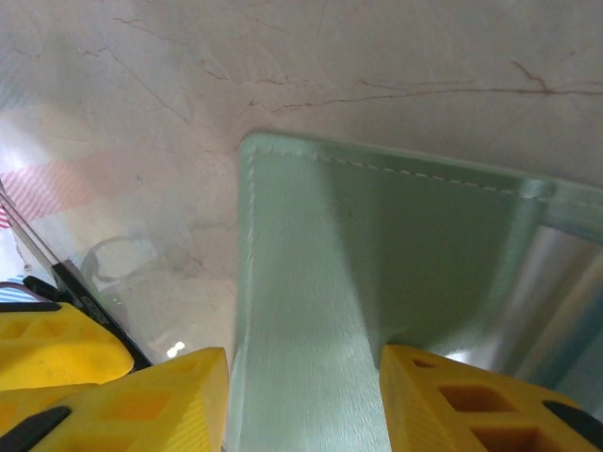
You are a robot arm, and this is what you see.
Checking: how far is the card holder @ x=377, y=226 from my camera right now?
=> 9.3 centimetres
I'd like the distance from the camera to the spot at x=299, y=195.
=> 10.8 centimetres
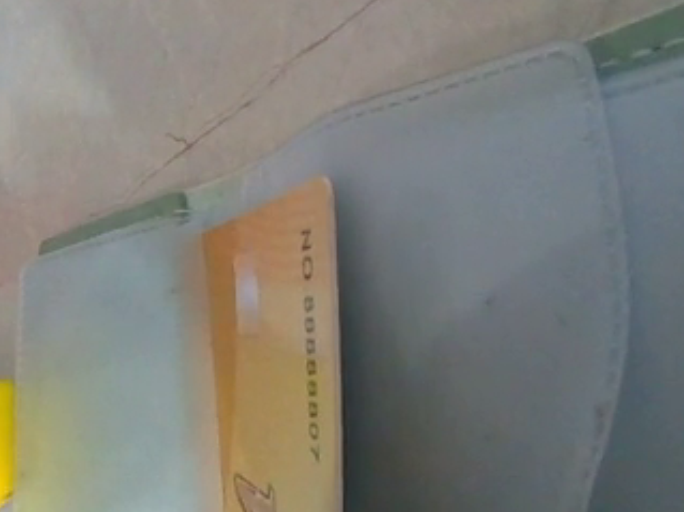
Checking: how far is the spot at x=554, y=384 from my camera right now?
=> 8.2 centimetres
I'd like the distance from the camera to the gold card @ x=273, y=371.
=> 10.6 centimetres
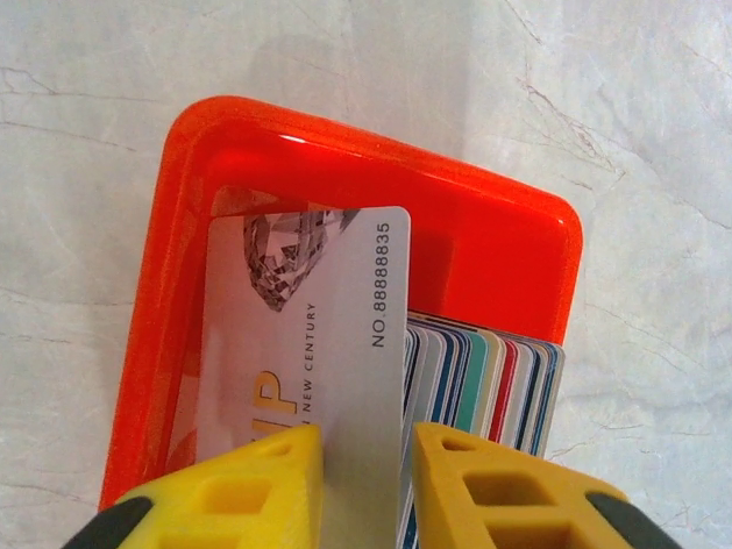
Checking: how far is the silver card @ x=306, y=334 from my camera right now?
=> 9.2 centimetres
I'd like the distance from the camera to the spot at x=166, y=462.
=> 11.7 centimetres
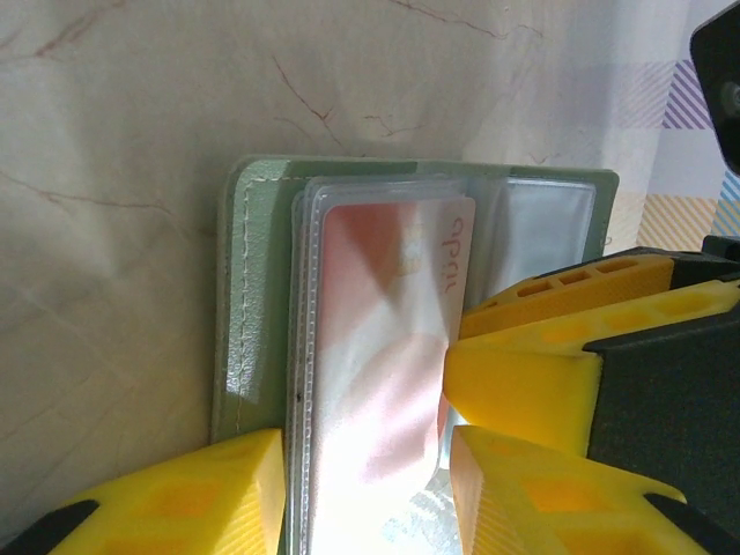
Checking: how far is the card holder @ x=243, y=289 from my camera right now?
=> 7.7 centimetres
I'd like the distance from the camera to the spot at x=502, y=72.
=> 15.5 centimetres
